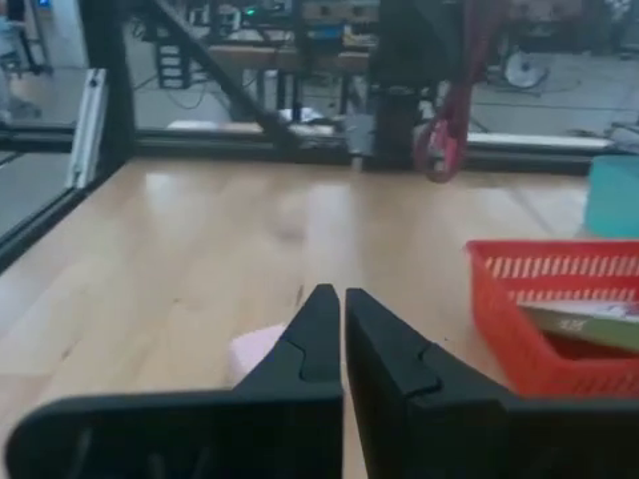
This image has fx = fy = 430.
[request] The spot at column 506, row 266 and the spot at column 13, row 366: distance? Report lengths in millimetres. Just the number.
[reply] 307
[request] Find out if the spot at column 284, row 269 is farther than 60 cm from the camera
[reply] No.
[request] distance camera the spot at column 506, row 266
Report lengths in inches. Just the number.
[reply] 11.4
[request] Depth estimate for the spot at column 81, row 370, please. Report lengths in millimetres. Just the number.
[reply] 241
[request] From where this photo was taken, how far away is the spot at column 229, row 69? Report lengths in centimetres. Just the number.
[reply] 51.0
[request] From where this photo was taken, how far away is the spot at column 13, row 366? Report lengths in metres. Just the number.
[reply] 0.242
